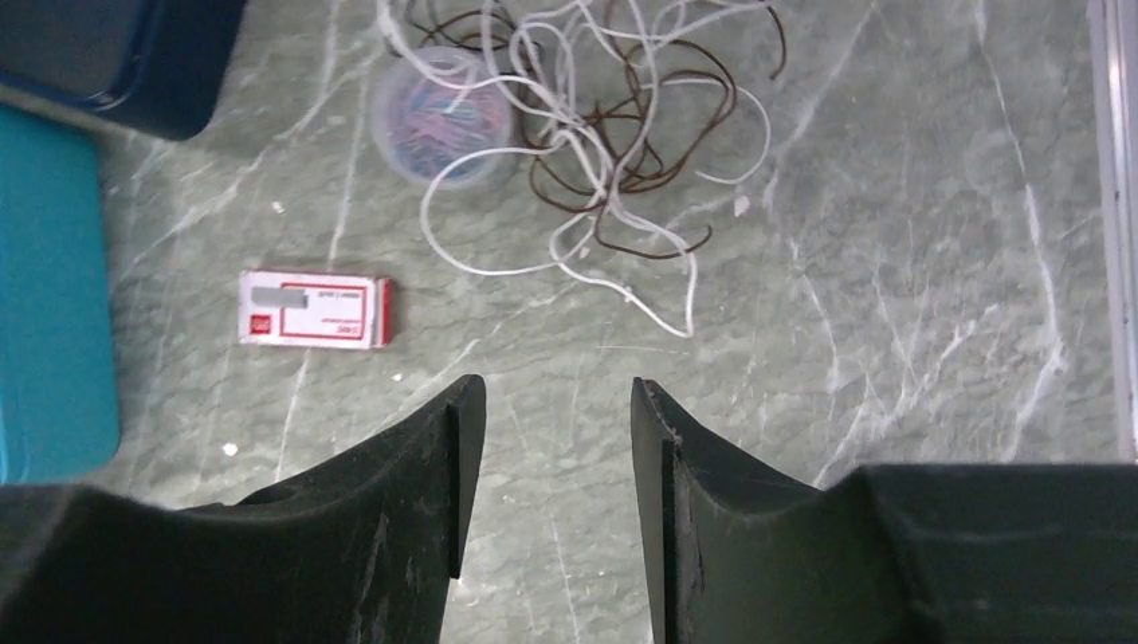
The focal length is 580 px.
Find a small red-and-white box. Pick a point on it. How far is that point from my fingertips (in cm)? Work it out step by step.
Where the fingertips would meet: pixel (556, 392), depth ≈ 14.9 cm
Small red-and-white box: pixel (302, 309), depth ≈ 28.9 cm
Forward = object depth − fingertip depth = 28.9 − 14.9 = 14.0 cm
Right of the fingertips ≈ -13.2 cm
Down from the fingertips ≈ -2.4 cm
Total distance = √(forward² + right² + down²) = √(14.0² + (-13.2)² + (-2.4)²) = 19.4 cm
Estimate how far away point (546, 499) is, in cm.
31.2
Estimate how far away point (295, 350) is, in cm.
30.5
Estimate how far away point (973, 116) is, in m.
0.306
